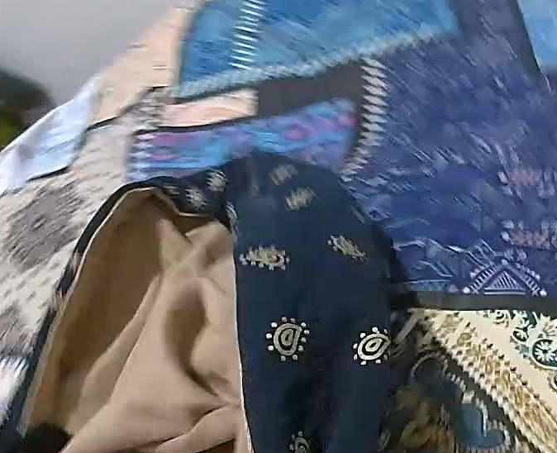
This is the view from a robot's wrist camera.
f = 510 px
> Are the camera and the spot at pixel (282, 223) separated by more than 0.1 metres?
Yes
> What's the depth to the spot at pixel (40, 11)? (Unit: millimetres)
1304 millimetres
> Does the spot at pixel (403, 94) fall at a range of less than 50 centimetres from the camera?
Yes
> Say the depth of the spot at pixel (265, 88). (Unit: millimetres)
438 millimetres
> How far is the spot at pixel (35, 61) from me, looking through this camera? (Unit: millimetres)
1437 millimetres
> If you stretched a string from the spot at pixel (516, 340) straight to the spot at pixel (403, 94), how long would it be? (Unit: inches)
9.3 inches
